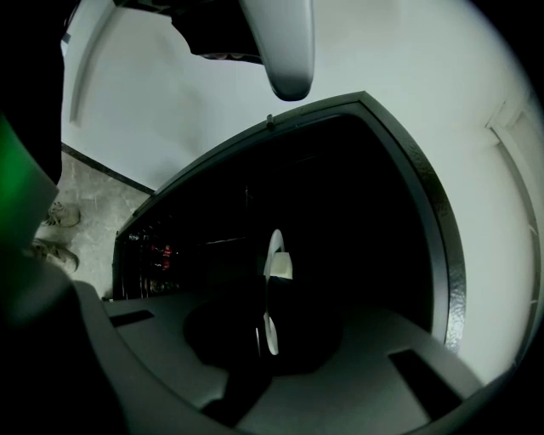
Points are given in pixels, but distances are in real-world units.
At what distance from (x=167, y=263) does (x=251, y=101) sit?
0.72m

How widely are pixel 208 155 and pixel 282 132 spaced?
10.1 cm

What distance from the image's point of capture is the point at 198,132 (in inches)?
16.03

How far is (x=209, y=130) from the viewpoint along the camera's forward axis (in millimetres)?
410

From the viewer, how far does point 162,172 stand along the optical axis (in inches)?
21.37

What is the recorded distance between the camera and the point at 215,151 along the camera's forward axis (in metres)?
0.14

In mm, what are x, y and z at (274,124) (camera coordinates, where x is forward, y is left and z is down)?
(115, -2, -94)

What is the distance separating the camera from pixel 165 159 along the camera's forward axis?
1.557 ft

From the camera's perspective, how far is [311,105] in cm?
10.4

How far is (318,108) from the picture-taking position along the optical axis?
0.10m

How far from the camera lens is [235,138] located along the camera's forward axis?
0.14 metres

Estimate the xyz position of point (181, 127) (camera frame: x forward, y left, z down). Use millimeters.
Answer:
(368, 345, -335)

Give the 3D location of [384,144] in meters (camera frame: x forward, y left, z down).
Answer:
(0.069, -0.082, -0.052)

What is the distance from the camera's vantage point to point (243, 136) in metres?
0.13
